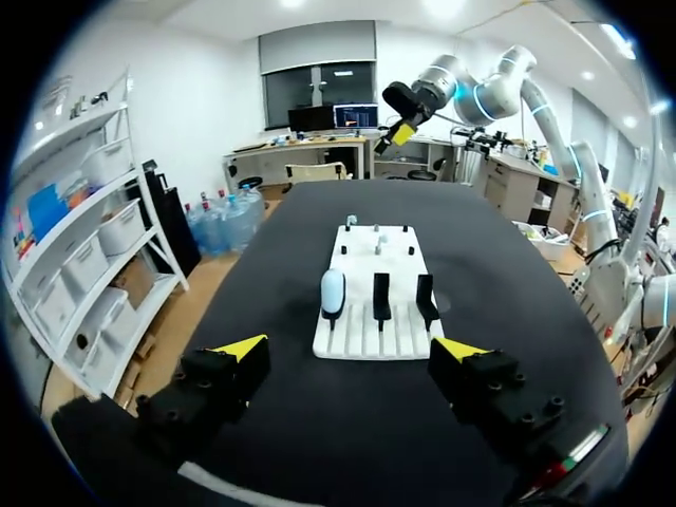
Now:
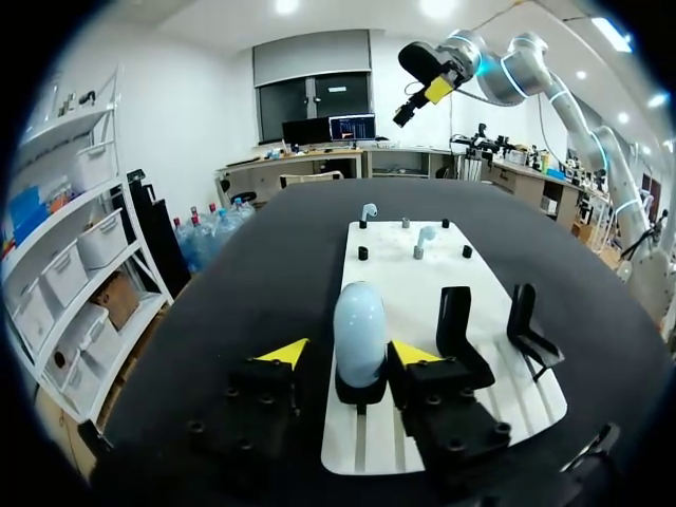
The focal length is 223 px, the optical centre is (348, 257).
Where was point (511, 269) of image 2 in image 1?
[444, 265]
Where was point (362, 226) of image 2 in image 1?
[347, 229]
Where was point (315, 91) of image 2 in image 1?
[320, 78]
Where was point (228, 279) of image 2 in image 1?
[260, 264]
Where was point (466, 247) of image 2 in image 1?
[411, 248]
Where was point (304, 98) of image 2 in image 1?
[310, 85]
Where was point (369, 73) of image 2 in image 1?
[373, 63]
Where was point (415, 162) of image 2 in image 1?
[416, 150]
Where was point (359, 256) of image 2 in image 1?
[341, 251]
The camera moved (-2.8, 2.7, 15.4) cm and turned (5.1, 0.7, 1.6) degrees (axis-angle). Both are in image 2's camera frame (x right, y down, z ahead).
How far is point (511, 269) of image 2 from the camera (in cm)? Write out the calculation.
Same point in image 1: (444, 265)
Lens distortion: too large to triangulate
Estimated depth ≈ 21.3 cm
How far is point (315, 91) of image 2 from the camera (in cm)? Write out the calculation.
Same point in image 1: (320, 78)
Lens distortion: too large to triangulate
Estimated depth ≈ 231.5 cm
